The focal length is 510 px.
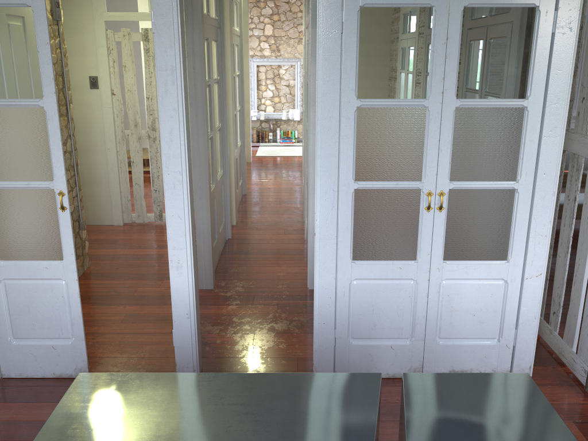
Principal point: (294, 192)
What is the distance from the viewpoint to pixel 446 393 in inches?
71.7

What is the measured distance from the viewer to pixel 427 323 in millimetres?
2892

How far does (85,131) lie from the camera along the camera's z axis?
17.9 ft

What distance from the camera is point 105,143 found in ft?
18.0

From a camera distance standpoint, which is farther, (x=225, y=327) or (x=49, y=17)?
(x=49, y=17)

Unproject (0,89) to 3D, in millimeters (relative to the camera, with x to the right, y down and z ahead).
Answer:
(-1484, -517, 2574)

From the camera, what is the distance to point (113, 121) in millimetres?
5405

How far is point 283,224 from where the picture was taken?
226 inches

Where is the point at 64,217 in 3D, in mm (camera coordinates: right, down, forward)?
(-1236, 139, 2732)

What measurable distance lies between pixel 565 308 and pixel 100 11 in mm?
4984

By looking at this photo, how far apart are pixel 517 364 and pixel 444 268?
757 millimetres

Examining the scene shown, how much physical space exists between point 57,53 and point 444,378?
362 centimetres

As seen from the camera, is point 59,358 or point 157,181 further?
point 157,181

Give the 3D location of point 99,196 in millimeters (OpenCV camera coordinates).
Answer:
(-2161, 51, 5635)

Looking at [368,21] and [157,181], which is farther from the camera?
[157,181]

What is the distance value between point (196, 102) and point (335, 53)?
1.55m

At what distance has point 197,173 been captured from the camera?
389cm

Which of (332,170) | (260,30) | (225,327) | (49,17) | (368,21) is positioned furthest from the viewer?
(260,30)

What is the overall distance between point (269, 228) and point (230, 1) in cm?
242

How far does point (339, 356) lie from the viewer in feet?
9.67

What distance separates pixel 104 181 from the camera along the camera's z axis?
559 cm

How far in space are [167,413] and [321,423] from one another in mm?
519

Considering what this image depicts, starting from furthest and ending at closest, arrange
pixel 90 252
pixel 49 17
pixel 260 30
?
pixel 260 30, pixel 90 252, pixel 49 17
